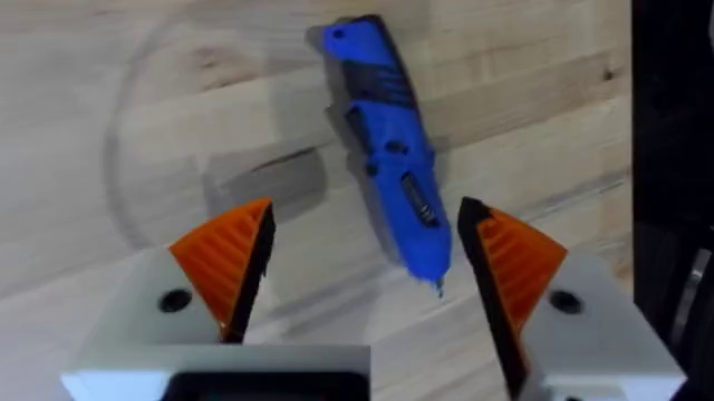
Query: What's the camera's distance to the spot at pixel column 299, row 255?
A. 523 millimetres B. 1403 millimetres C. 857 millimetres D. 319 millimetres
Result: D. 319 millimetres
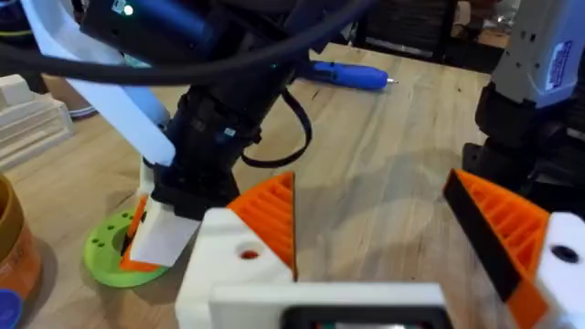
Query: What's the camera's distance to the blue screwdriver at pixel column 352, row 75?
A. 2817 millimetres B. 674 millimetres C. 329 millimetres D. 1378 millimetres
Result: B. 674 millimetres
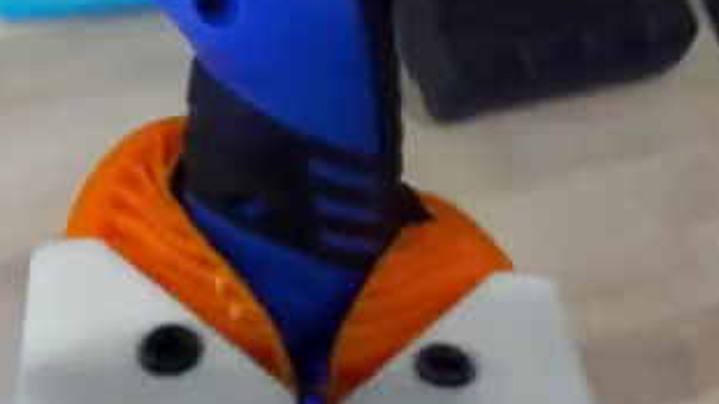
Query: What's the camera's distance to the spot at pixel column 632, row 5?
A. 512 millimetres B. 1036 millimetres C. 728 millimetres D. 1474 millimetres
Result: A. 512 millimetres
